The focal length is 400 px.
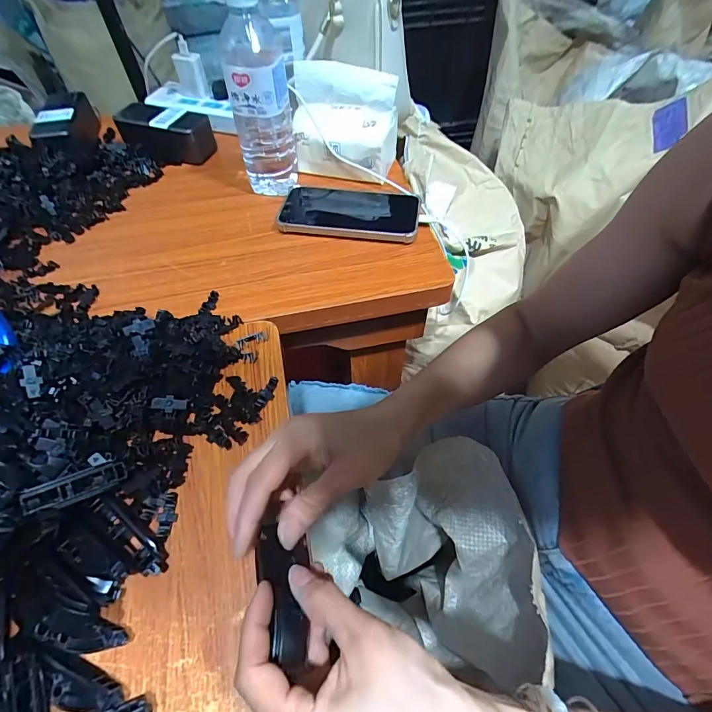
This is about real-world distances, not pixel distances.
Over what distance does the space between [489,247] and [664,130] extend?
46.2 centimetres

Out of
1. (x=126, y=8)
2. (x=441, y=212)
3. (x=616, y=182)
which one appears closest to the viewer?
(x=441, y=212)

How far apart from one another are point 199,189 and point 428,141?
1.314 ft

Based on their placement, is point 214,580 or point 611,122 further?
point 611,122

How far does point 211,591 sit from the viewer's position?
276 mm

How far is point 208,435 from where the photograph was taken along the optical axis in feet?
1.11

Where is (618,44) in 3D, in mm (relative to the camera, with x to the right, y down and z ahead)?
(662, -787, 1018)

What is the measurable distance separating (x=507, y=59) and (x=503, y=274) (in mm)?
742

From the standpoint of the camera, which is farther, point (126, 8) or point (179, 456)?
point (126, 8)

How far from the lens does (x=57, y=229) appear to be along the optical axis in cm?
48.5

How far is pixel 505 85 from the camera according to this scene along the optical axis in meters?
1.07

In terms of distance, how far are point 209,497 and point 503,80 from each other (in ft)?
4.01

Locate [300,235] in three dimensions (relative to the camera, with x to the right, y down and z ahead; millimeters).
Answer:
(-67, -145, 485)

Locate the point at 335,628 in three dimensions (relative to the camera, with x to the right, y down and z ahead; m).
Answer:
(-0.010, 0.130, 0.193)

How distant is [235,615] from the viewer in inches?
10.54

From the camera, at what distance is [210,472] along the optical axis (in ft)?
1.06

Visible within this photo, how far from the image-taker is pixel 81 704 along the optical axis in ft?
0.77

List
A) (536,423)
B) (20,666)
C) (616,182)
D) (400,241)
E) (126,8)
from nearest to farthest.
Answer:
1. (20,666)
2. (536,423)
3. (400,241)
4. (616,182)
5. (126,8)

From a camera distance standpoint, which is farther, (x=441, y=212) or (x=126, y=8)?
(x=126, y=8)

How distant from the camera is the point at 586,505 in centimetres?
31.4

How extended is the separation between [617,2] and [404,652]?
2.32 meters

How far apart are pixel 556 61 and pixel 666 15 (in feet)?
1.89

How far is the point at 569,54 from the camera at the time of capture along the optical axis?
1.12 metres
